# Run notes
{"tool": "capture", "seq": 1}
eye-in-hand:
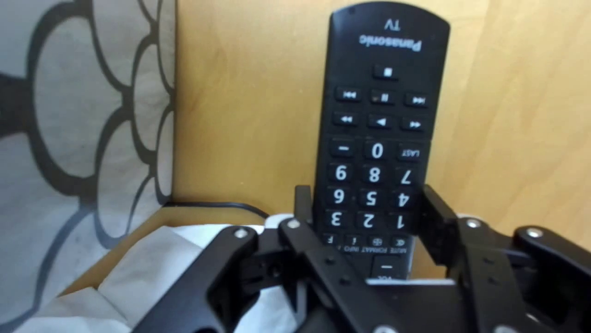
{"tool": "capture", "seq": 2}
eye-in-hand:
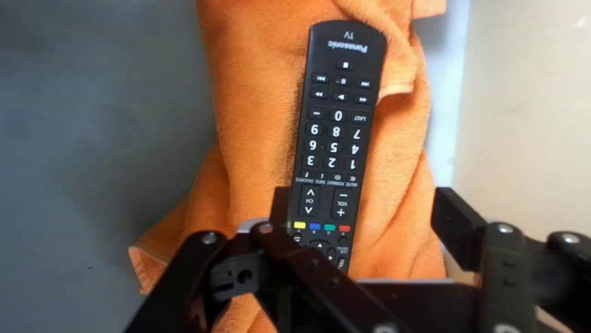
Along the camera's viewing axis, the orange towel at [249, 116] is 20.3 centimetres out.
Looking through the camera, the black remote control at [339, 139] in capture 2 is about 22.4 centimetres away.
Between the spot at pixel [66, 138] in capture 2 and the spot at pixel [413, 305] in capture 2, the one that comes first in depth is the spot at pixel [413, 305] in capture 2.
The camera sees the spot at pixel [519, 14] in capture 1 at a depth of 17.3 centimetres.
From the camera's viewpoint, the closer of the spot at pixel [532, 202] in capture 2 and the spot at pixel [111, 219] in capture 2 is the spot at pixel [532, 202] in capture 2.
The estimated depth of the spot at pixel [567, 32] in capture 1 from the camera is 17.6 centimetres.
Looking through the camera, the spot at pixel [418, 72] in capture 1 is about 14.5 centimetres away.
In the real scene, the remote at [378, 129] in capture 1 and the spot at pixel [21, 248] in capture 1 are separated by 12.7 centimetres, point to point.
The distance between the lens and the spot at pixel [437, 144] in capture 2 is 25.9 centimetres.
